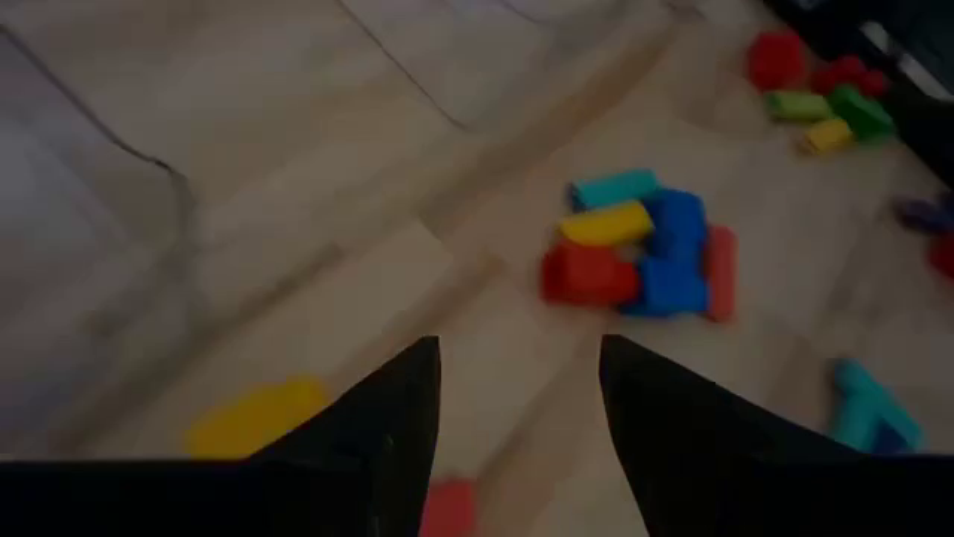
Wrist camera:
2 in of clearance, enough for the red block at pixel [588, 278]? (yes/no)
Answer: Yes.
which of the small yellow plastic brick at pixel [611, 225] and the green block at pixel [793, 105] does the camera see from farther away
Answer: green block
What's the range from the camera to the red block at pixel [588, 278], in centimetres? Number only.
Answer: 29.7
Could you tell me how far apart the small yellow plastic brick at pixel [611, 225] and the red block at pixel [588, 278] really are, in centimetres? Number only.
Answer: 6.1
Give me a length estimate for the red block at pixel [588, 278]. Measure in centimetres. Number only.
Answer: 6.3
